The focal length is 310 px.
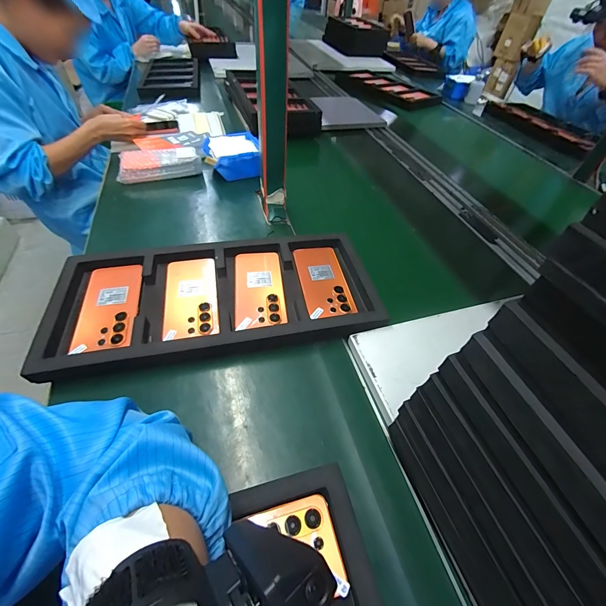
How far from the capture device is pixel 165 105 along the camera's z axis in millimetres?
1074

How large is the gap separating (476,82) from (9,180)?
1708 mm

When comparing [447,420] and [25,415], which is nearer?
[25,415]

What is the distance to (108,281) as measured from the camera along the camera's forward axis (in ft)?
1.601

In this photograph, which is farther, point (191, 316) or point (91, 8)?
point (91, 8)

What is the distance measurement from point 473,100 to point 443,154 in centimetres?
24.0

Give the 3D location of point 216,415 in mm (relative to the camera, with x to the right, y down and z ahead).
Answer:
(-107, 139, 379)

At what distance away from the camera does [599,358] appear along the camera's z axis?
0.164 metres

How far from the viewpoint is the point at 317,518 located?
0.978 feet

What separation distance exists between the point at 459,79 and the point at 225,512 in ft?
5.919

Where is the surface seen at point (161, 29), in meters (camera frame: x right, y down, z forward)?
(-0.696, -1.349, 1.508)

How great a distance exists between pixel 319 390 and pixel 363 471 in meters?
0.108

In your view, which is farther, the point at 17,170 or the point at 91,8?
the point at 91,8

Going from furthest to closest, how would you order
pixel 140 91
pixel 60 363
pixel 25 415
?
pixel 140 91 > pixel 60 363 > pixel 25 415

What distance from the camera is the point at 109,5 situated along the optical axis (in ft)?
4.772

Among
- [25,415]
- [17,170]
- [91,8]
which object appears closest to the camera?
[25,415]

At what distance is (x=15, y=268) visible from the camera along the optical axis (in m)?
1.530

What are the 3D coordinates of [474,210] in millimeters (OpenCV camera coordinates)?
(422, -229, 753)

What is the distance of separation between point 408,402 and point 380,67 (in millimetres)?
1917

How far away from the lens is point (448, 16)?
6.021ft

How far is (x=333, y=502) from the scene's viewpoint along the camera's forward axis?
306mm

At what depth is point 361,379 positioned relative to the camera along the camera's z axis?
1.416ft

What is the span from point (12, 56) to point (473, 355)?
1076mm
